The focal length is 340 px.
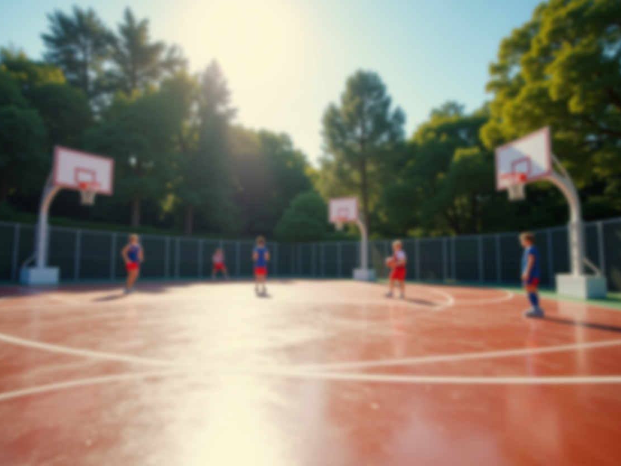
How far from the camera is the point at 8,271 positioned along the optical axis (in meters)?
14.0

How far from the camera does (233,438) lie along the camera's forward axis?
210 cm

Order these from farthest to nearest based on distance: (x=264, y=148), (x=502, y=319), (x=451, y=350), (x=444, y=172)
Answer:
(x=264, y=148) → (x=444, y=172) → (x=502, y=319) → (x=451, y=350)

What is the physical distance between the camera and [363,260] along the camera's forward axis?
770 inches

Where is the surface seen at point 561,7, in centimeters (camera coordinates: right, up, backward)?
(1177, 1060, -1617)

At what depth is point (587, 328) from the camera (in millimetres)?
5759

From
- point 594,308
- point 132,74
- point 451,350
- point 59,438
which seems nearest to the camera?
point 59,438

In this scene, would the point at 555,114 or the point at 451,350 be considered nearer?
the point at 451,350

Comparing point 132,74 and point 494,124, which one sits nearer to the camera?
point 494,124

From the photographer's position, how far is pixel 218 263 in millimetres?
18944

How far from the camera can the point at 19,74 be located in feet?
81.1

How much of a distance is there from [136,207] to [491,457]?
89.8 feet

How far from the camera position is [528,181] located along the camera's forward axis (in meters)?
12.5

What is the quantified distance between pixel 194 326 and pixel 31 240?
46.8 feet

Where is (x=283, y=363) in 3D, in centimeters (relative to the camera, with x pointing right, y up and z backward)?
(-30, -142, -364)

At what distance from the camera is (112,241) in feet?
59.6

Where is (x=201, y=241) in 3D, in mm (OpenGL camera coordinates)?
(-7523, -560, -22808)

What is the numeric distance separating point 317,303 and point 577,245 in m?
8.36

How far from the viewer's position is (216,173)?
31577mm

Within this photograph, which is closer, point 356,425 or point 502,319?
point 356,425

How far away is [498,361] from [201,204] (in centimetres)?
2877

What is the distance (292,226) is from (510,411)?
25760 millimetres

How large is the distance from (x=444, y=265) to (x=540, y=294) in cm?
800
